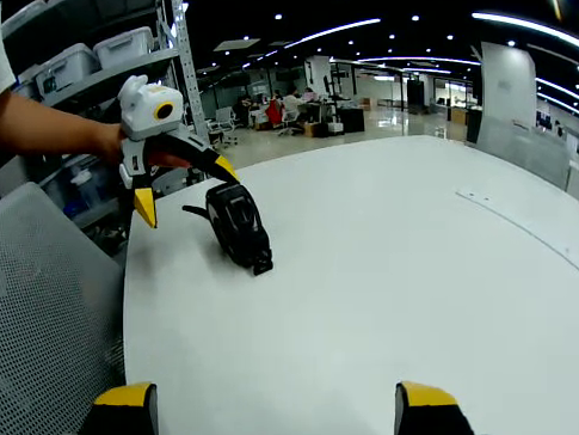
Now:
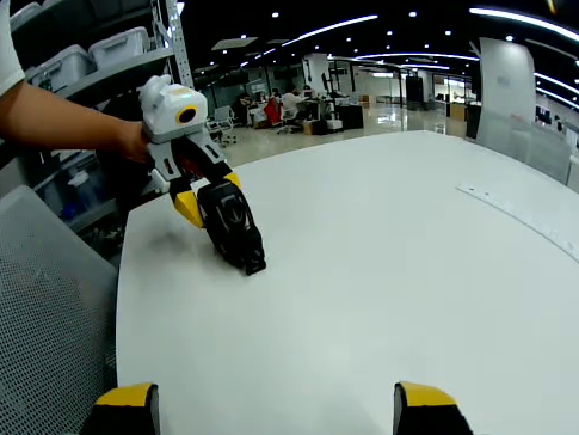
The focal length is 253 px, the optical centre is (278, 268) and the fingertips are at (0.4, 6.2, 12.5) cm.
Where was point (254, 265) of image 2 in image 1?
[262, 265]
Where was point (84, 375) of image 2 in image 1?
[89, 373]
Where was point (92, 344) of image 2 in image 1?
[97, 342]
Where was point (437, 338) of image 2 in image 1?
[436, 340]
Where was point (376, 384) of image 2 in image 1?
[375, 387]
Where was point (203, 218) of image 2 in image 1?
[212, 218]
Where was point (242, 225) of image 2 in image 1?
[251, 226]
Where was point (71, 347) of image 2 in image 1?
[76, 344]
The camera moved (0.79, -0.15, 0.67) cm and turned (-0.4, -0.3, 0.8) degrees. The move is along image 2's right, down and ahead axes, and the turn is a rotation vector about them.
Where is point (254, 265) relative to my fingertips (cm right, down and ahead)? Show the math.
Same point in image 1: (262, 265)
Lens distortion: small
With the camera's turn undone = (262, 265) rotated by (0.4, 0.3, -0.8) degrees = (263, 263)
Shift in x = 263 - 254 = 9 px, too small to triangulate
Depth by eye ~ 26.2 cm
Right of the camera = (x - centre x) * depth / focal length = (254 - 278) * 26.2 / 253 = -2.5 cm
Down from the camera = (y - centre y) * depth / focal length = (265 - 268) * 26.2 / 253 = -0.3 cm
From the fingertips = (right, down, depth) - fingertips = (-2.5, -0.3, 26.2) - (0.4, 6.2, 12.5) = (-2.9, -6.5, 13.7) cm
Between the fingers? no
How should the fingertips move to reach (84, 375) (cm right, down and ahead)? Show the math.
Same point in image 1: (89, 373)
Lens distortion: too large to triangulate
Depth by eye ~ 17.3 cm
Right of the camera ~ -18.6 cm
Down from the camera ~ 10.3 cm
From the fingertips = (right, down, depth) - fingertips = (-18.6, 10.3, 17.3) - (0.4, 6.2, 12.5) = (-19.0, 4.1, 4.8) cm
Between the fingers? no
